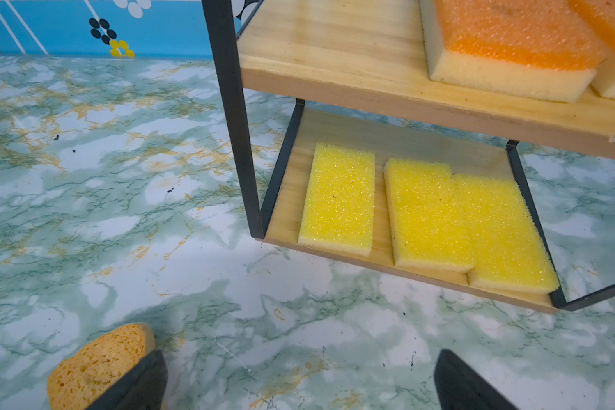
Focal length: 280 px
Which of the black frame bar at (608, 292) and the bottom board at (329, 128) has the smaller distance to the fingertips?
the black frame bar
left/right distance from the fingertips to the yellow sponge at (337, 221)
right by 3.9 centimeters
How far should I advance the hand so its fingertips are level with the yellow sponge at (337, 221)?
16.5 centimeters
